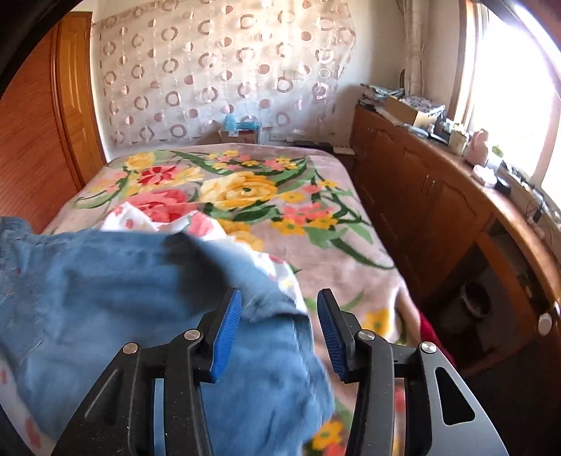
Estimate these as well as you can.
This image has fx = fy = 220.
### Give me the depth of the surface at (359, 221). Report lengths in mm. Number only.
678

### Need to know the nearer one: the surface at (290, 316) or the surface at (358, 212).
surface at (290, 316)

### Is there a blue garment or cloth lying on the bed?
Yes, there is.

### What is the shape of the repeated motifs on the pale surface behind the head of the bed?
Rounded, mostly oval or ring-like

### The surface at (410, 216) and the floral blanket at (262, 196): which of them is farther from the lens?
surface at (410, 216)

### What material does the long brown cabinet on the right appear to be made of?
The cabinet appears to be made of wood.

